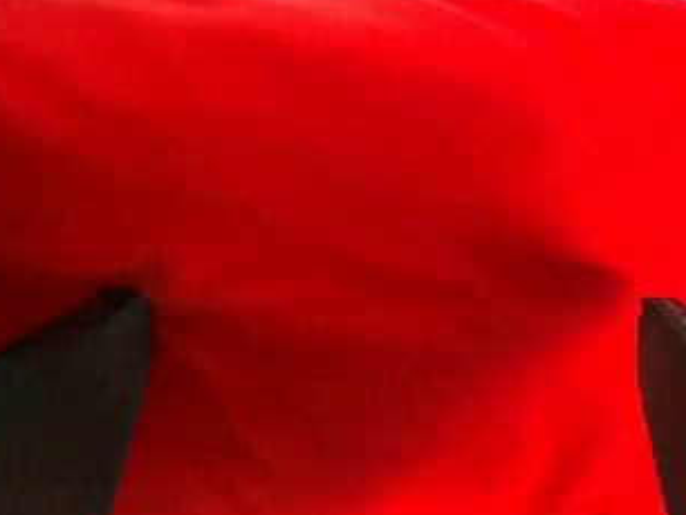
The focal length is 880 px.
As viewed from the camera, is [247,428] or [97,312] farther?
[247,428]

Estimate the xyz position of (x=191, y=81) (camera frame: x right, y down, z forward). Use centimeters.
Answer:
(-2.2, -2.6, 13.3)

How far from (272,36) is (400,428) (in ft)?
0.249

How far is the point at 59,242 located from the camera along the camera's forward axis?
5.52 inches

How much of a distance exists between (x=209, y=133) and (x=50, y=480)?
0.054 meters

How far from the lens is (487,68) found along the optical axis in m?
0.143

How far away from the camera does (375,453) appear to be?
6.53 inches

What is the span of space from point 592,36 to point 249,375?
8.4cm

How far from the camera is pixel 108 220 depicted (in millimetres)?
140

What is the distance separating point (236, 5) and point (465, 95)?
39 millimetres

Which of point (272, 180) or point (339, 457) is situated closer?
point (272, 180)

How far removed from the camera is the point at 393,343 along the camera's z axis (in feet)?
0.524

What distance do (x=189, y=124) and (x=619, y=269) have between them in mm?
84

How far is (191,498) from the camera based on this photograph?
6.27 inches

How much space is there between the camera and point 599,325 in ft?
0.551

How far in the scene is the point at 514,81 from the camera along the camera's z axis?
0.476ft

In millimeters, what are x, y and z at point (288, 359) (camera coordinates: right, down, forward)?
(-9, 18, 158)

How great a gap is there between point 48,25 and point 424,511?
0.110 m

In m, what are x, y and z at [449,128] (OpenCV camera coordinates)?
(0.018, -0.021, 0.144)

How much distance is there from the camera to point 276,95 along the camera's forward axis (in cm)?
13.7
